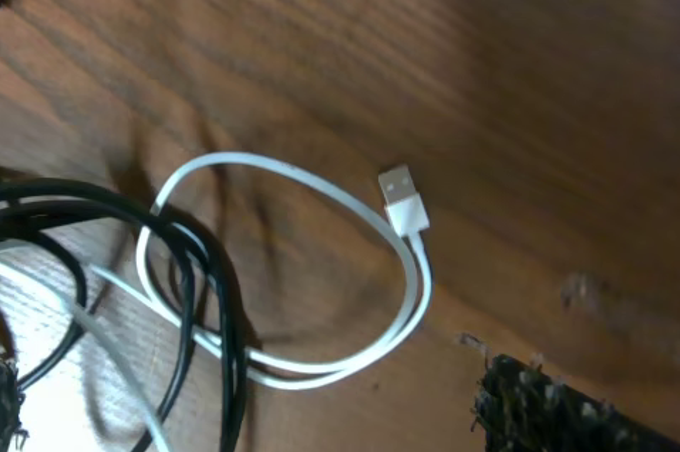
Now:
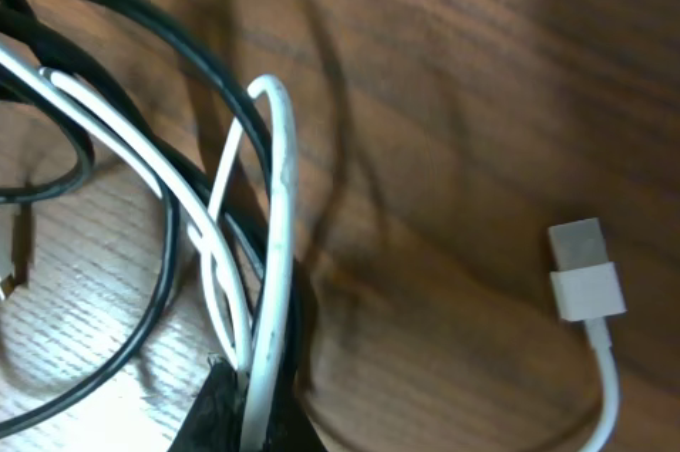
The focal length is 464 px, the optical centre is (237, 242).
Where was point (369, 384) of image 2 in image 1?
[290, 315]
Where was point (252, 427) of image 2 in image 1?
on the gripper
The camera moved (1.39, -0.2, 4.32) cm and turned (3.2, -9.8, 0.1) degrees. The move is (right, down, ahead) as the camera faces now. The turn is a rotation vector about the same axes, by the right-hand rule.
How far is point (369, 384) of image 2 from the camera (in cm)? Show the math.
In image 1: (290, 315)
Lens distortion: small
Without the rotation = (290, 315) rotated by (-3.2, 9.8, -0.1) degrees = (374, 345)
Shift in y = 345 - 384 = -39 px
Pixels from centre = 345 - 242 = 103 px
Depth = (focal length * move down - pixels from centre * move ahead) / shift = (464 * (-0.2) - 103 * 4.32) / (-39) = (-92.8 - 444.96) / (-39) = -537.76 / (-39) = 13.8 cm
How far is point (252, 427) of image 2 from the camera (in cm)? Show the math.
In image 1: it moves with the camera, so can't triangulate
Estimated depth ~ 6.9 cm
